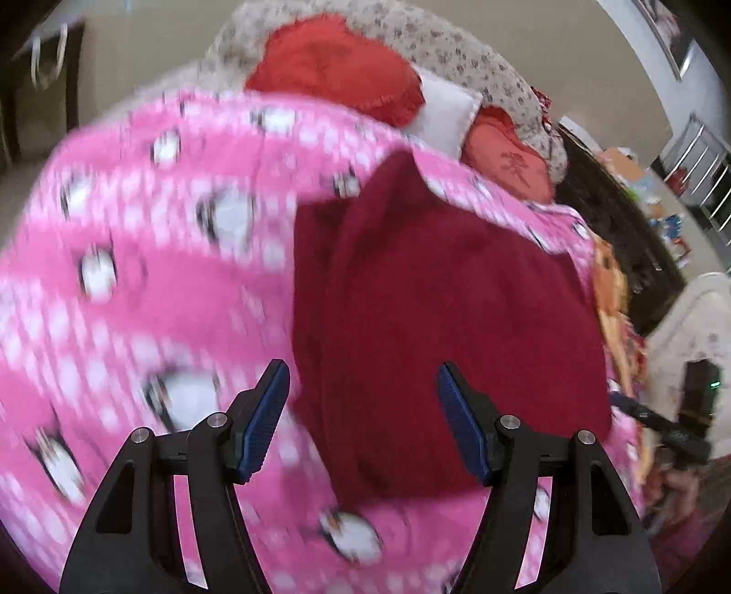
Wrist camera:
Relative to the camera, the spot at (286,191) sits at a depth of 0.21 meters.
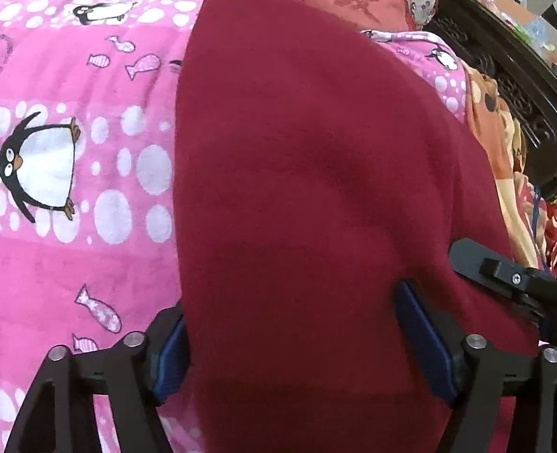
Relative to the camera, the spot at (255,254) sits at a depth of 0.09 meters.
